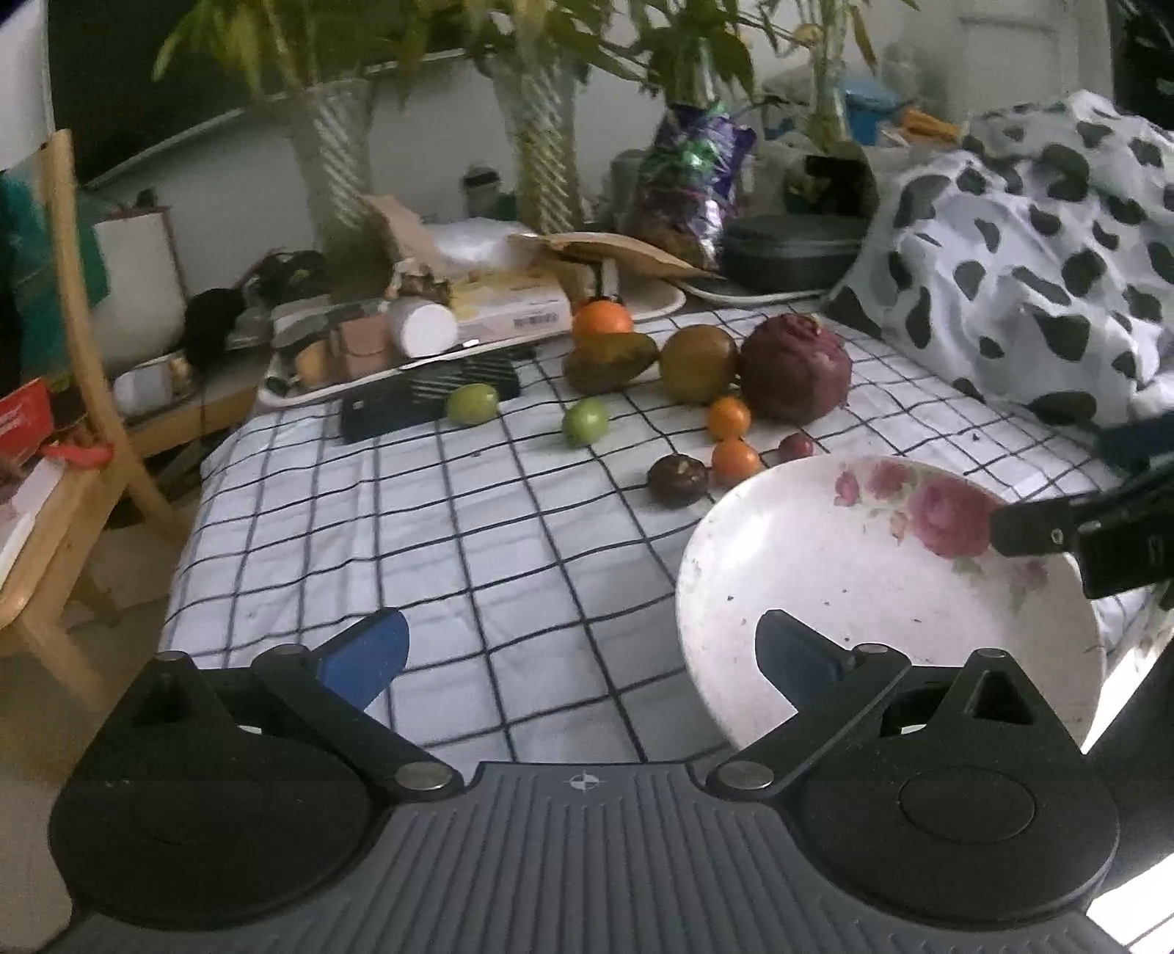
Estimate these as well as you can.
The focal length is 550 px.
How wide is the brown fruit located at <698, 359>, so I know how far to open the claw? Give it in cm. Probably around 5.2 centimeters.
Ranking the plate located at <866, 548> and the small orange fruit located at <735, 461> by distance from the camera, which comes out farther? Farther: the small orange fruit
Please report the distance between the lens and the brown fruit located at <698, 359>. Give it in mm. Looks like 351 millimeters.
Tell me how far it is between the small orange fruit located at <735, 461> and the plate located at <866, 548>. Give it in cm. That's roughly 8.7 centimeters.
